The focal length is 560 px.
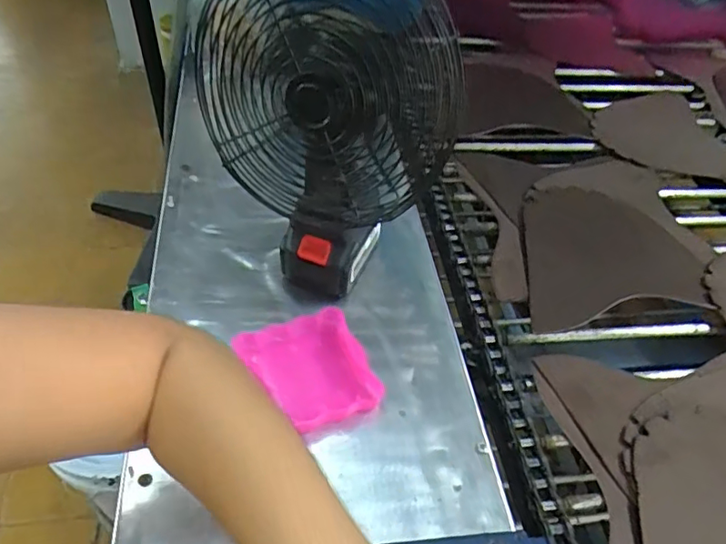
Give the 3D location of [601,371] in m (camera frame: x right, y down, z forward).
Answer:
(0.233, 0.098, 0.552)

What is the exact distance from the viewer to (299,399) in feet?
1.589

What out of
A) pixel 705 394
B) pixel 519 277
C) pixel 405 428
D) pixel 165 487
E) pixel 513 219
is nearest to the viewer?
pixel 165 487

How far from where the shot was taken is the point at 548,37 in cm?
125.4

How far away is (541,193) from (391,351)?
1.088 ft

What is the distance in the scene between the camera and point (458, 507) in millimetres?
433

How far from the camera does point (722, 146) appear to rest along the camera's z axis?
88.5 cm

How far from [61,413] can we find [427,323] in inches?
14.04

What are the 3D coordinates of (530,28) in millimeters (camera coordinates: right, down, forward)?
(360, -521, 1249)

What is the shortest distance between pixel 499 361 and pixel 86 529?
3.198 feet

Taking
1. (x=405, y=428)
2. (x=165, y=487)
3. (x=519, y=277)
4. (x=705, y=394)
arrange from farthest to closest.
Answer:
1. (x=519, y=277)
2. (x=705, y=394)
3. (x=405, y=428)
4. (x=165, y=487)

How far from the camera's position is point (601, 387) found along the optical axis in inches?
21.07

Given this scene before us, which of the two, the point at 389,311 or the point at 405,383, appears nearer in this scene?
the point at 405,383

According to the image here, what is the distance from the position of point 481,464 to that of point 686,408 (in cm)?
21.3

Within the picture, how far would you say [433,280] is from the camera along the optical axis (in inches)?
23.35

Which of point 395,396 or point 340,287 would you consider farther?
point 340,287

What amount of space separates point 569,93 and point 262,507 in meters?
0.903

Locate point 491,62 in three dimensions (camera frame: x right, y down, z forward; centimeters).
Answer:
(23.0, -37.3, 103.4)

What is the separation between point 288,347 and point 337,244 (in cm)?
10.7

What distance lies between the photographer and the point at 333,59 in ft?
1.407

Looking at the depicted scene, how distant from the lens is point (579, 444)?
0.500 meters

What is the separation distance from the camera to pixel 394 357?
52.5 centimetres

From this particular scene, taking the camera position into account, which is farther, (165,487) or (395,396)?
(395,396)
